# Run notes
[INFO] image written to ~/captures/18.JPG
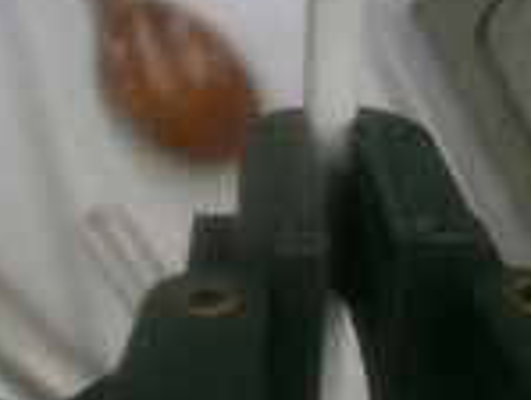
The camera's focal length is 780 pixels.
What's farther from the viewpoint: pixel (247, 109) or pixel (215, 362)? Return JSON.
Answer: {"value": "pixel (247, 109)"}
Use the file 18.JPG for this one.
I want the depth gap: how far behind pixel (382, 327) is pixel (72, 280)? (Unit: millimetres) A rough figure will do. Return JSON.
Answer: {"value_mm": 148}
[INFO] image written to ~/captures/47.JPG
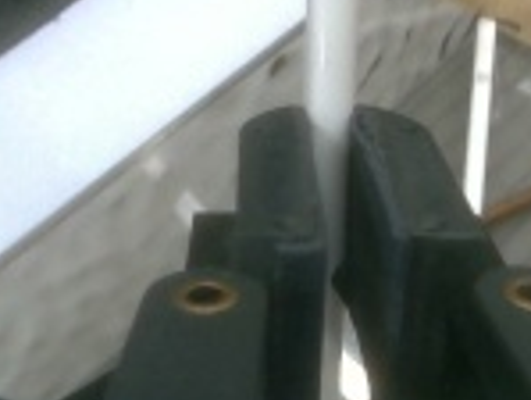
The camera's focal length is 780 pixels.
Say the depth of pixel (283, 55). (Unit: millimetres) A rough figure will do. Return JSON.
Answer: {"value_mm": 239}
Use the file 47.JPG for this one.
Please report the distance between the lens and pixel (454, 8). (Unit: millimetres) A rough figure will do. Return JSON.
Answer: {"value_mm": 302}
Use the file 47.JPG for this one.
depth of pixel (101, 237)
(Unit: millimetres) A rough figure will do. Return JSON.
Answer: {"value_mm": 232}
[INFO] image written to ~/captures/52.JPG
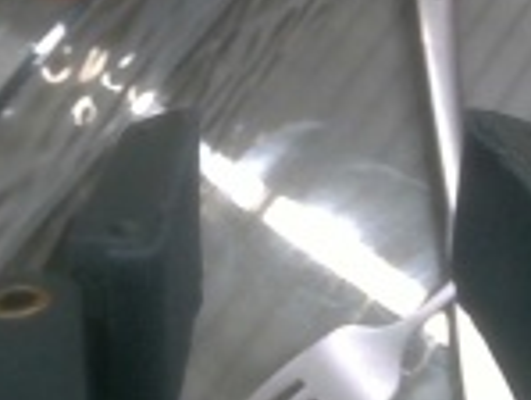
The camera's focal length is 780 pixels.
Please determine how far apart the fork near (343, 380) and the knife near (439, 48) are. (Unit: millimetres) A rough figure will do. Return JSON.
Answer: {"value_mm": 99}
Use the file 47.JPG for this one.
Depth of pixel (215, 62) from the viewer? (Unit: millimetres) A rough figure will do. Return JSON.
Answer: {"value_mm": 341}
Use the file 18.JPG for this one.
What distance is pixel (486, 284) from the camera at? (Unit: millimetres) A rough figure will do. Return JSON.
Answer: {"value_mm": 74}
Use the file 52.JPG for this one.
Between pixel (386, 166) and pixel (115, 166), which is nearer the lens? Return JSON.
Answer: {"value": "pixel (115, 166)"}
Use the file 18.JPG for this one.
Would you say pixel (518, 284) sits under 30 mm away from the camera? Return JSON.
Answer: {"value": false}
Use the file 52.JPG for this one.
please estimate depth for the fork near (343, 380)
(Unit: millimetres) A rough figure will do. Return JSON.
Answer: {"value_mm": 210}
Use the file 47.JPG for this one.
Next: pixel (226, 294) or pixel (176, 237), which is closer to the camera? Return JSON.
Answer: {"value": "pixel (226, 294)"}
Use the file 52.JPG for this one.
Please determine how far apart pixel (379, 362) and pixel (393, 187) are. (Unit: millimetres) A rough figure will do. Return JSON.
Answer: {"value_mm": 49}
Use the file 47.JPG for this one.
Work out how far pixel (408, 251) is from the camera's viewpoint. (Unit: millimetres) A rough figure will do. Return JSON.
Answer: {"value_mm": 77}
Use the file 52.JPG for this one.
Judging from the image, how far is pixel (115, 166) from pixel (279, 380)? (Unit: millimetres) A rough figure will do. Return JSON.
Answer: {"value_mm": 132}
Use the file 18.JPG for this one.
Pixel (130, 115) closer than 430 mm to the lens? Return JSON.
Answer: {"value": true}
